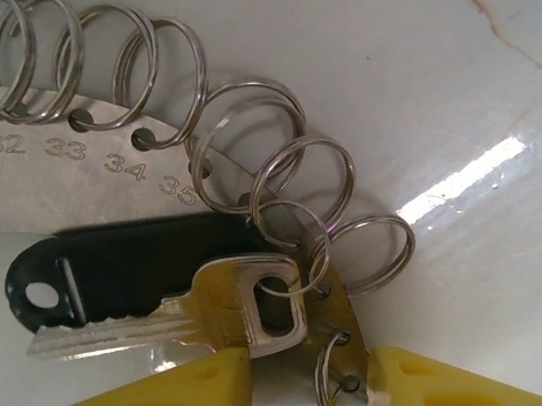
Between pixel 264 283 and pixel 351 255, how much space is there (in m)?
0.020

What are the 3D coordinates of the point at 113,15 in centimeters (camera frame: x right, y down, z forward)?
(-2.9, -3.5, 8.6)

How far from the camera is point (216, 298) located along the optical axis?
0.088 meters

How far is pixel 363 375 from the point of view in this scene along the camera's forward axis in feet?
0.322

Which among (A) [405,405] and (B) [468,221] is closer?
(A) [405,405]

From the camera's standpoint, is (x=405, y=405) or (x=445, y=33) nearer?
(x=405, y=405)

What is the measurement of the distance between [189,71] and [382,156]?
0.137 feet

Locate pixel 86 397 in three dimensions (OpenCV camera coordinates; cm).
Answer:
(-4.2, 4.4, 10.6)

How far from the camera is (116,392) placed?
0.244ft

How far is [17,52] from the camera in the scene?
0.087 metres

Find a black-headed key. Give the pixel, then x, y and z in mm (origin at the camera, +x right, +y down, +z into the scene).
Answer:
(123, 270), at (-28, 13, 88)

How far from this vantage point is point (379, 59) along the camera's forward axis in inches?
3.42

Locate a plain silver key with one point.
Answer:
(215, 312)

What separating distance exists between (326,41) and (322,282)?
0.048 metres

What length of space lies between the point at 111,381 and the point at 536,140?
10.7cm

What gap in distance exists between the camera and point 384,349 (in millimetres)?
86

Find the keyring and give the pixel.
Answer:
(14, 184)

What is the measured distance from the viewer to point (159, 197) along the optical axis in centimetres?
9.3

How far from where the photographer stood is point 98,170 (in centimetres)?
9.2
